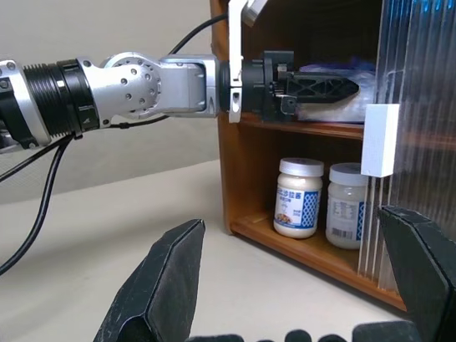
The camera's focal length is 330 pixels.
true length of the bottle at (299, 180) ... 99 millimeters
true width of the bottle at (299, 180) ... 53 millimeters
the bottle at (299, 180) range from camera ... 390 millimeters
